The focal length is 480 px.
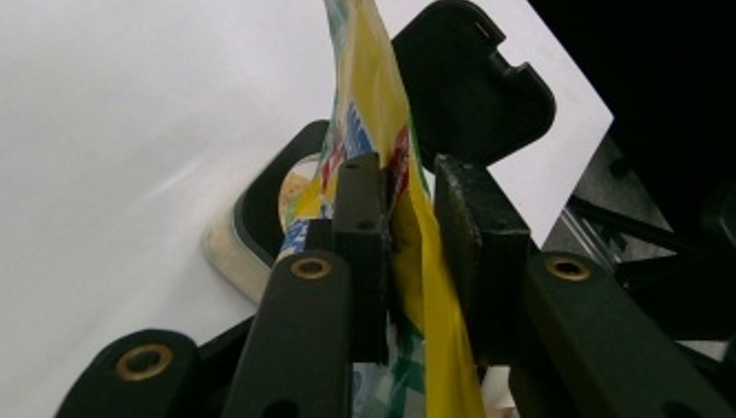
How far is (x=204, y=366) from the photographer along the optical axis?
65 mm

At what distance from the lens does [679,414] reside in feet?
0.171

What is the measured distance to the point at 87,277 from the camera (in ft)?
0.772

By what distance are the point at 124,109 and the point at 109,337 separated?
0.121 metres

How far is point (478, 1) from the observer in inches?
17.21

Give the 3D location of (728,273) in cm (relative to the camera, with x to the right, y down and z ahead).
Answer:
(30.8, 5.5, 41.5)

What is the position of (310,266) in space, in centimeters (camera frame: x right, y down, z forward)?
(-0.9, 0.9, 7.7)

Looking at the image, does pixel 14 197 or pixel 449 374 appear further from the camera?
pixel 14 197

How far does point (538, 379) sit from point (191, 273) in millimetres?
223

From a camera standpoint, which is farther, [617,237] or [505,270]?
[617,237]

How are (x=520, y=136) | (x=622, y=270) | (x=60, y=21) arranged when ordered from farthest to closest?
(x=622, y=270) → (x=60, y=21) → (x=520, y=136)

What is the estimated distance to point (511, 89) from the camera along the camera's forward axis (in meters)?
0.194

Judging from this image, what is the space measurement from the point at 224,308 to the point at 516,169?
0.266 meters

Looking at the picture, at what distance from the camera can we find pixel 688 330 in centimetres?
48.1

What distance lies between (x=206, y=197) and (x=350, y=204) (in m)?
0.204

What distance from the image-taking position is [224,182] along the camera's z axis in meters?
0.282

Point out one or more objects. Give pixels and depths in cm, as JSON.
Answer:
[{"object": "tub", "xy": [261, 222], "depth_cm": 20.7}]

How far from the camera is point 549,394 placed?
0.236 feet
